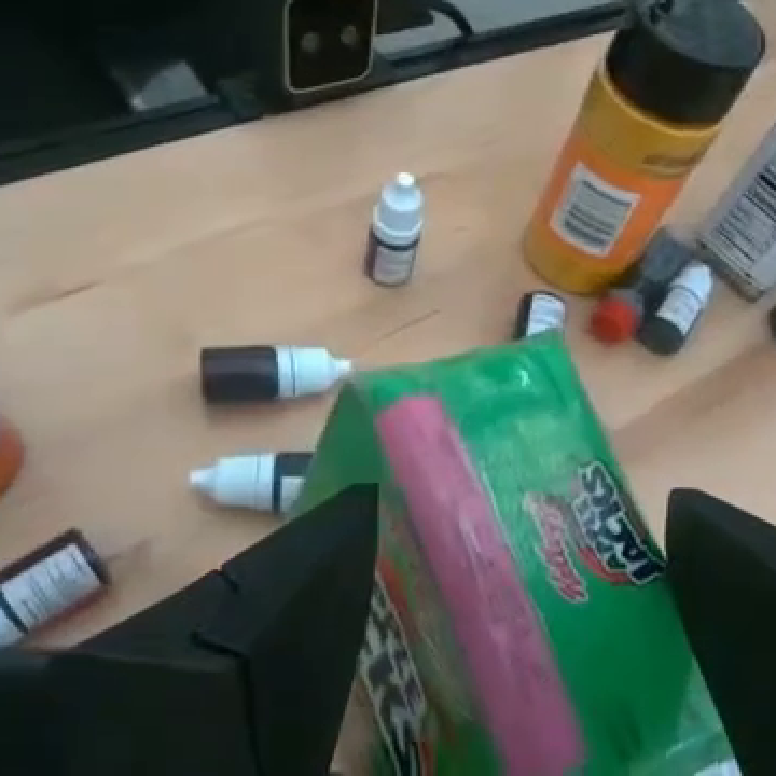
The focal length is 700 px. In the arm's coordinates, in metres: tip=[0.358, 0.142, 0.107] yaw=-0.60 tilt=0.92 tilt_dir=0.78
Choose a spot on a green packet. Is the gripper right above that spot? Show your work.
Green packet: at (509, 548)
Spot straight below the gripper: (538, 511)
Offset right in the image ≈ -0.007 m
Offset up in the image ≈ -0.008 m
Image right, in the arm's axes = (cos(yaw), sin(yaw)) = (cos(-0.60), sin(-0.60)) = (0.825, -0.565)
Image up, in the arm's axes = (-sin(yaw), cos(yaw)) = (0.565, 0.825)
Move = offset right * image right + offset up * image up = -0.007 * (0.825, -0.565) + (-0.008) * (0.565, 0.825) = (-0.010, -0.003) m
Goal = tip + move = (0.358, 0.142) + (-0.010, -0.003) = (0.348, 0.139) m
Length of the move = sqrt((-0.010)^2 + (-0.003)^2) = 0.010 m
Lined up (within 0.02 m)? 0.010 < 0.02, so yes
